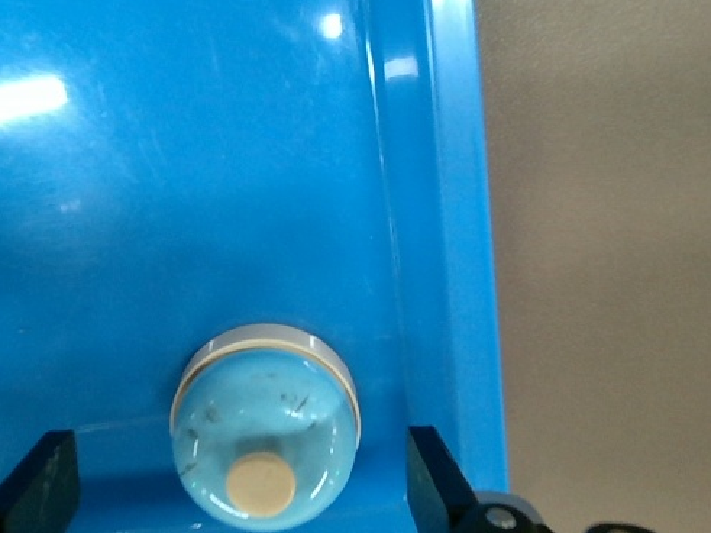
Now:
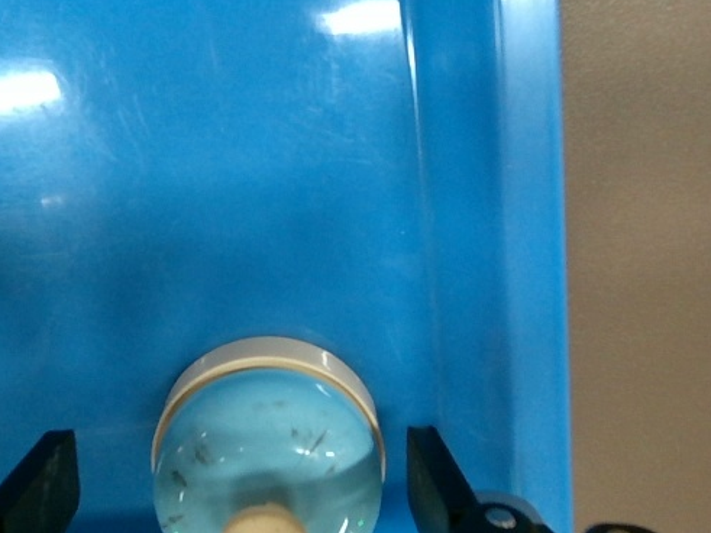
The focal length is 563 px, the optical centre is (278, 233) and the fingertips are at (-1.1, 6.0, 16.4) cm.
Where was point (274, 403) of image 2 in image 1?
[268, 374]
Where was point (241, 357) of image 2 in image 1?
[242, 339]
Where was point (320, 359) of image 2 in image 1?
[307, 342]
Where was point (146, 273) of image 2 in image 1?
[163, 272]
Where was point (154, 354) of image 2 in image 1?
[170, 339]
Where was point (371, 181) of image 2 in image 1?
[344, 186]
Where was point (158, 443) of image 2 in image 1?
[176, 410]
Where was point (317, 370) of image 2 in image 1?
[304, 349]
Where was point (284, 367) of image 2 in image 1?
[277, 347]
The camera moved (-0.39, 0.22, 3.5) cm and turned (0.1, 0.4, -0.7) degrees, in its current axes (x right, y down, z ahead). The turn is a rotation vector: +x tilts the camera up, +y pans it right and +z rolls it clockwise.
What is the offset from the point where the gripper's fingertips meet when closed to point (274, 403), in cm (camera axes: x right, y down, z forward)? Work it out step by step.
Same point in image 1: (268, 374)
Lens distortion: small
Without the rotation = (268, 374) rotated by (-0.1, -0.4, 0.7) degrees = (262, 375)
Disparity in y = 375 − 403 = -28 px
Pixels from centre = 375 − 233 = 142 px
Depth = (focal length × move down − pixels from centre × move ahead) ÷ disparity = (563 × 0.22 − 142 × 3.5) ÷ (-28) = (123.86 − 497) ÷ (-28) = -373.14 ÷ (-28) = 13.3 cm
Right of the camera = (x − centre x) × depth ÷ focal length = (274 − 278) × 13.3 ÷ 563 = -0.1 cm
Down from the camera = (y − centre y) × depth ÷ focal length = (403 − 233) × 13.3 ÷ 563 = 4.0 cm
Offset = (right, down, depth) − fingertips = (-0.1, 4.0, 13.3) − (-1.1, 6.0, 16.4) = (1.0, -2.0, -3.1) cm
If I closed now, would that point be between the fingertips? no
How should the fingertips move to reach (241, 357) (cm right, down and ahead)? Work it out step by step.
Same point in image 1: (242, 339)
Lens distortion: small
Without the rotation = (242, 339) rotated by (-0.1, -0.4, 0.7) degrees = (237, 340)
Disparity in y = 340 − 357 = -17 px
Pixels from centre = 340 − 233 = 107 px
Depth = (focal length × move down − pixels from centre × move ahead) ÷ disparity = (563 × 0.22 − 107 × 3.5) ÷ (-17) = (123.86 − 374.5) ÷ (-17) = -250.64 ÷ (-17) = 14.7 cm
Right of the camera = (x − centre x) × depth ÷ focal length = (241 − 278) × 14.7 ÷ 563 = -1.0 cm
Down from the camera = (y − centre y) × depth ÷ focal length = (357 − 233) × 14.7 ÷ 563 = 3.2 cm
Offset = (right, down, depth) − fingertips = (-1.0, 3.2, 14.7) − (-1.1, 6.0, 16.4) = (0.1, -2.8, -1.7) cm
If I closed now, would that point be between the fingertips? no
